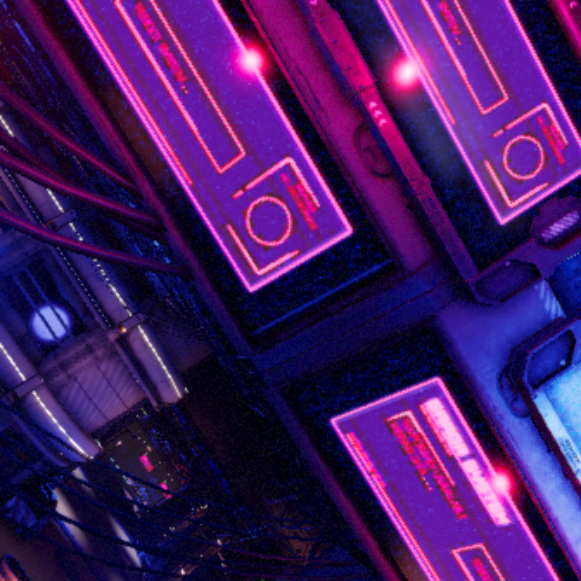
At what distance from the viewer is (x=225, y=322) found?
4655 millimetres

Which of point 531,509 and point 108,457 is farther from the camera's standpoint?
point 108,457

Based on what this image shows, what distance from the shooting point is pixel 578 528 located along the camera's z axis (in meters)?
4.12

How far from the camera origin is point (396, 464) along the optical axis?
4457mm

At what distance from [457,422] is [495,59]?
2.53m

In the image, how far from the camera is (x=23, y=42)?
15317 mm

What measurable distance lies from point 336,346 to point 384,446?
37.8 inches

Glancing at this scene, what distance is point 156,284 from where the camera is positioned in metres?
20.6

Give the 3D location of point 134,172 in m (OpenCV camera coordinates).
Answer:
(-1.25, -0.92, 4.42)

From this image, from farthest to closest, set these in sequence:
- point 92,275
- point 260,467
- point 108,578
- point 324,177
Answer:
point 108,578 > point 260,467 > point 92,275 > point 324,177

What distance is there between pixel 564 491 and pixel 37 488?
99.2ft

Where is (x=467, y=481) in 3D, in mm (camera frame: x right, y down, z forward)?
(1375, 1508, 4290)

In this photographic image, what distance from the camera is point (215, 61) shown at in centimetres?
399

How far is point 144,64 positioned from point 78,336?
20.2 m

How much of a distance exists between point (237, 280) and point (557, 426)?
2536 mm

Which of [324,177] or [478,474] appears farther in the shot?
[478,474]

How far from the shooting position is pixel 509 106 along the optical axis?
12.5 ft

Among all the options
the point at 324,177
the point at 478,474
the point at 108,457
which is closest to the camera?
the point at 324,177

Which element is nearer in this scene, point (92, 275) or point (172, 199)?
point (172, 199)

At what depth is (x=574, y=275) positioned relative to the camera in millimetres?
4739

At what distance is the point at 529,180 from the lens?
382cm

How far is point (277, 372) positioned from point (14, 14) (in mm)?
15478

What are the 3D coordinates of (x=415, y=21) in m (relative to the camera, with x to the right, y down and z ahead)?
(0.78, -1.69, 3.69)
